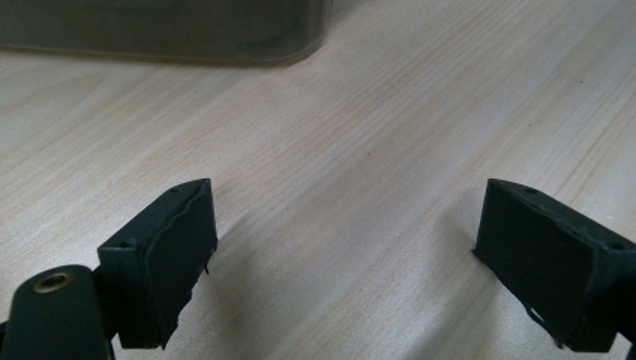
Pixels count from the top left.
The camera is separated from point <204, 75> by 14 centimetres.
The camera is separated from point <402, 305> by 9 centimetres.
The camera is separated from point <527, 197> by 8 centimetres.
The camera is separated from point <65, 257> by 10 centimetres.
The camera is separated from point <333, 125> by 12 centimetres.
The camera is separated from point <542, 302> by 7 centimetres.
